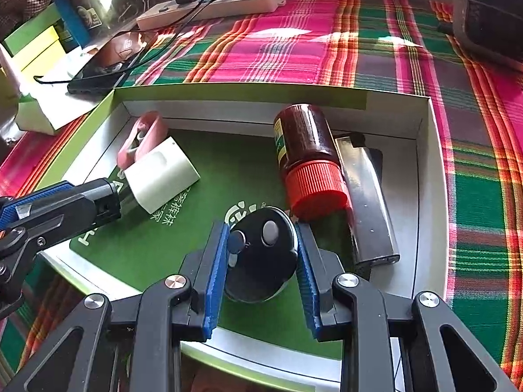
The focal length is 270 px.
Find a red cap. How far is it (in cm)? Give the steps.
Pixel: (314, 184)
Opposite edges: (288, 197), (343, 181)
Span in pixels = √((343 − 288)² + (197 − 181)²) = 57 px
Physical span ≈ 2.6 cm
Depth = focal length × physical span ÷ span in pixels = 270 × 2.6 ÷ 57 = 12.3 cm
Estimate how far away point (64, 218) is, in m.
0.12
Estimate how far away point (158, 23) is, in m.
0.40
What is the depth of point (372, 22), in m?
0.28
